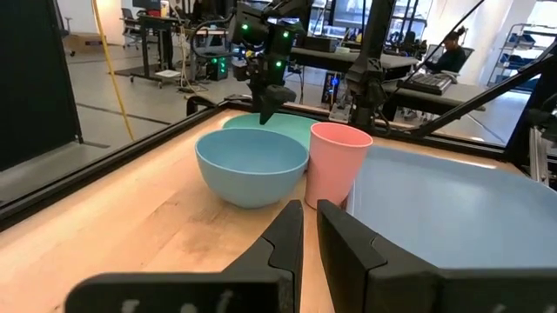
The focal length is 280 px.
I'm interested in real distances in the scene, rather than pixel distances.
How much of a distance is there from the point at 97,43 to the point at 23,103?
3924 millimetres

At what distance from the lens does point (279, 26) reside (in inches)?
21.55

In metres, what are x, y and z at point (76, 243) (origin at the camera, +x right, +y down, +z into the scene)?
(-0.216, 0.088, 0.294)

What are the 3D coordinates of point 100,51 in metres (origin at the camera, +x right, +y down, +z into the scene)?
(-3.396, -2.036, 5.253)

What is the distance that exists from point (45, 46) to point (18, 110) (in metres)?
0.494

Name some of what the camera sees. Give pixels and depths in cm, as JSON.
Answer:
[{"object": "blue bowl", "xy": [251, 165], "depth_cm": 44.3}, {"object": "pink cup", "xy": [338, 161], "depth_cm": 35.4}]

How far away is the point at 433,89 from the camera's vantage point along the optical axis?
1.066 metres

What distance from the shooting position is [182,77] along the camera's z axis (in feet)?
15.171

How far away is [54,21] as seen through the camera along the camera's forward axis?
2.013 meters

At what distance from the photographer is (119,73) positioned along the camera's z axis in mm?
4598

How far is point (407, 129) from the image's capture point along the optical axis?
74.2 cm

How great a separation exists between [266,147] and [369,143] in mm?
158

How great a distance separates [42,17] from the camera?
1927 millimetres

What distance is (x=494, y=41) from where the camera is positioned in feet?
13.461

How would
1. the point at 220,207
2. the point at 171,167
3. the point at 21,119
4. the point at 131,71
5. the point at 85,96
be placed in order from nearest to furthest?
the point at 220,207
the point at 171,167
the point at 21,119
the point at 85,96
the point at 131,71

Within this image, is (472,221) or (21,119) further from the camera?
(21,119)

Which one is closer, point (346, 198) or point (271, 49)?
point (346, 198)

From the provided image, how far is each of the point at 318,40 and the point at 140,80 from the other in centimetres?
427.4
